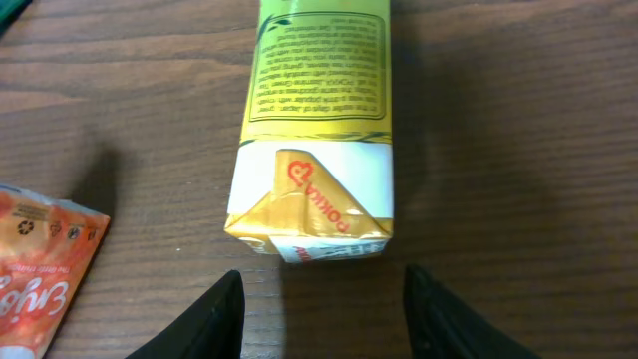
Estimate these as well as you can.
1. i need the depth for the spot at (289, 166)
0.074 meters
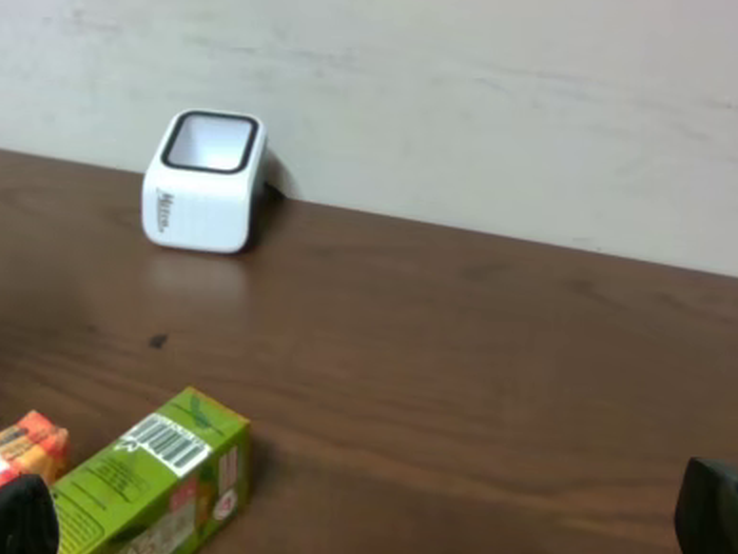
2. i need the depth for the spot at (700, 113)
0.505 meters
